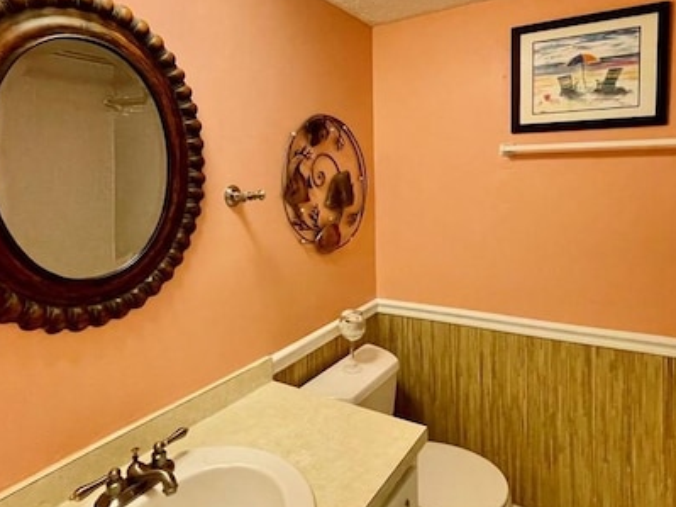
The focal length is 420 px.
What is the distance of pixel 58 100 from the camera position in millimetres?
895

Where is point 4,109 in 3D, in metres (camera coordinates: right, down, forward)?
(-0.63, -0.28, 0.81)

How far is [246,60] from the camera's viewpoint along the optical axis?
128cm

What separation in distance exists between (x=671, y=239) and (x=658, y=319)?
0.93ft

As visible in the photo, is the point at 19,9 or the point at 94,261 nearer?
the point at 19,9

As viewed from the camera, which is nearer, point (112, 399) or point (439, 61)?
point (112, 399)

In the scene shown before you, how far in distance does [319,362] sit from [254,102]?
1.00 m

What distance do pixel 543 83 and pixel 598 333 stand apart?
945 millimetres

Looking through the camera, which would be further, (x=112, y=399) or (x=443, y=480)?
(x=443, y=480)

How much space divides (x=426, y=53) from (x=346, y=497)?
160cm

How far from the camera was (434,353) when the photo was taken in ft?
6.33

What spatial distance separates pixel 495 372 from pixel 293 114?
132 cm

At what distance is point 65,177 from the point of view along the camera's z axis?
93 cm

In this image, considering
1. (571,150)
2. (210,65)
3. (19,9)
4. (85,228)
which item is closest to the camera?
(19,9)

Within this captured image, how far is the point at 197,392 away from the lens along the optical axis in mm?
1267

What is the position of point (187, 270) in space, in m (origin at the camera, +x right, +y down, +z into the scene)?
(-0.41, 0.03, 1.20)

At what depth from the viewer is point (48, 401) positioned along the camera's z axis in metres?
0.97

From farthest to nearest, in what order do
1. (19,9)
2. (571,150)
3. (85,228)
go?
(571,150)
(85,228)
(19,9)

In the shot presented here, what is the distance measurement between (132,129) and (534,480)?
1.93 metres

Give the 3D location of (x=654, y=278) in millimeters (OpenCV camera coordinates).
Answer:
(1107, 79, 1425)

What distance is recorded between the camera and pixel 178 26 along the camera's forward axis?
1083mm

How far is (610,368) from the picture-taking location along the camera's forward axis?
5.10ft

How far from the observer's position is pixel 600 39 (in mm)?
1348
